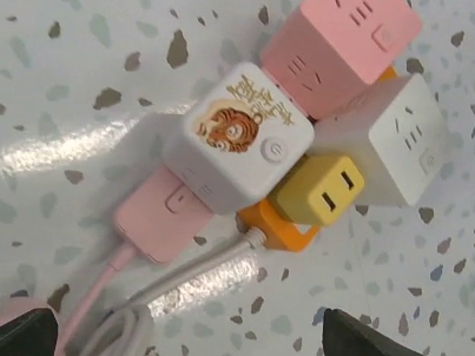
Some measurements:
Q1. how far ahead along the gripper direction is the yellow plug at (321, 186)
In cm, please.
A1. 11.7 cm

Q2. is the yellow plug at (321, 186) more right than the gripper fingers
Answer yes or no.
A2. yes

